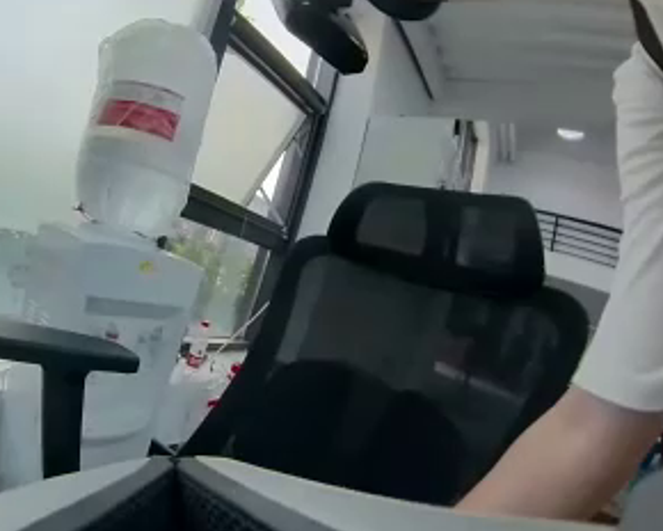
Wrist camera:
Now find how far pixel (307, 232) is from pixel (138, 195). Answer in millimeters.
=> About 1450 millimeters
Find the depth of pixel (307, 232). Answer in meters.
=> About 2.025 meters
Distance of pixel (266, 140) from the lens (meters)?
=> About 1.909 meters
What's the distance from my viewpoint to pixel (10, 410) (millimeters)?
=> About 509 millimeters
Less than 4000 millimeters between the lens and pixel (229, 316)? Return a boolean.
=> True
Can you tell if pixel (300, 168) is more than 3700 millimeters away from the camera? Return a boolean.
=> False
